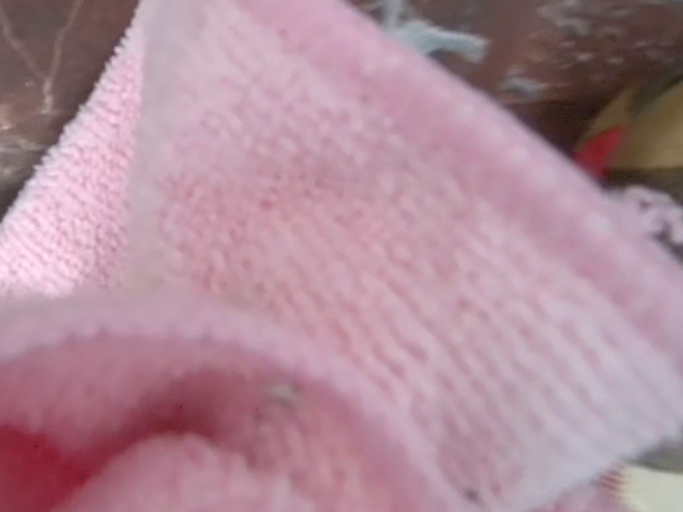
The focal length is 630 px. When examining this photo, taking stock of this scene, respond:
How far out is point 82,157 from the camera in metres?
0.11

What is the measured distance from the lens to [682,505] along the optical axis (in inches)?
4.96

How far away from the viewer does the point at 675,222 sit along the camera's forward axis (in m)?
0.11

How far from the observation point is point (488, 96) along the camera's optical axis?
5.08 inches

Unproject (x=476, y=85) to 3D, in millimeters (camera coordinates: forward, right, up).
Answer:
(128, 25, 32)

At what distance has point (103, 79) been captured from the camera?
0.361 feet

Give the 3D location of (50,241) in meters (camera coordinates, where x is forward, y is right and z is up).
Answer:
(0.107, -0.053, 0.002)

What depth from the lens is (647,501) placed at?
4.98 inches

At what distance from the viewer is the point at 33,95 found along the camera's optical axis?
4.33 inches

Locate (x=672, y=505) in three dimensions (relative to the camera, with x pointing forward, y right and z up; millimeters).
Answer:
(126, 55, -39)

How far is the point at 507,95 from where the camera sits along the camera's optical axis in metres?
0.13

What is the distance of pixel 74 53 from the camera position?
109 millimetres
